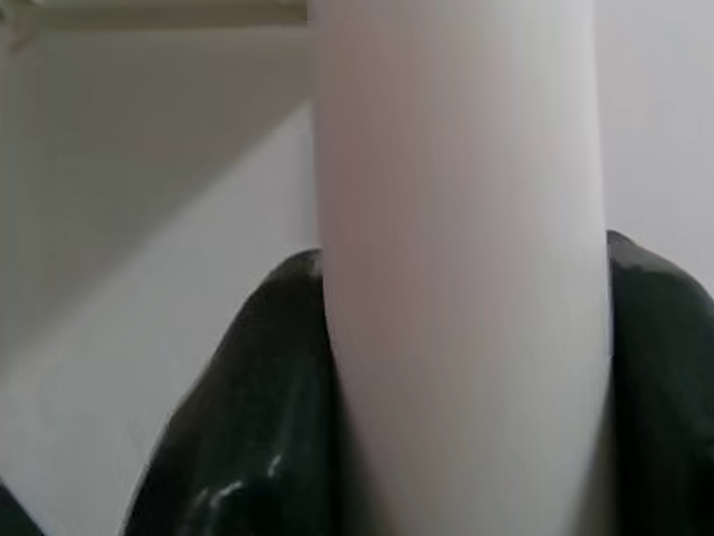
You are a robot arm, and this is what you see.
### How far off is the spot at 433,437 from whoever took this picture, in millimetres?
62 mm.

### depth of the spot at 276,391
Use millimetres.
61 mm.

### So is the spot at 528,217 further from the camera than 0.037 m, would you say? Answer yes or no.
Yes.

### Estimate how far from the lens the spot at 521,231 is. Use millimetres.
60 mm.

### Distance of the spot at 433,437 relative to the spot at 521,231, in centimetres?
1.9 cm.

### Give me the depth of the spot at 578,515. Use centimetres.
6.4 cm.

